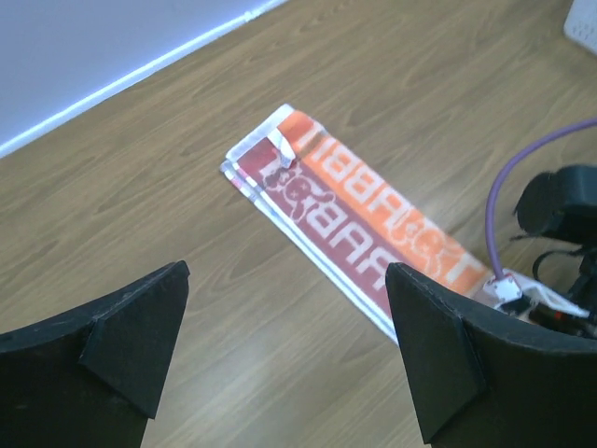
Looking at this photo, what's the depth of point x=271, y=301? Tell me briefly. In this image, the depth of point x=271, y=301 is roughly 397 millimeters.
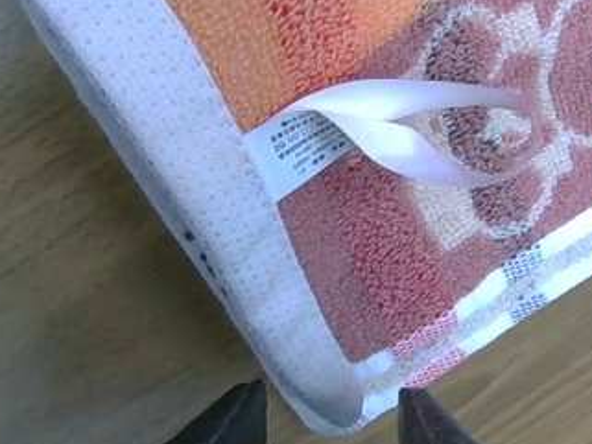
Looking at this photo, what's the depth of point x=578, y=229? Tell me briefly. In this image, the depth of point x=578, y=229 is roughly 167 millimeters.
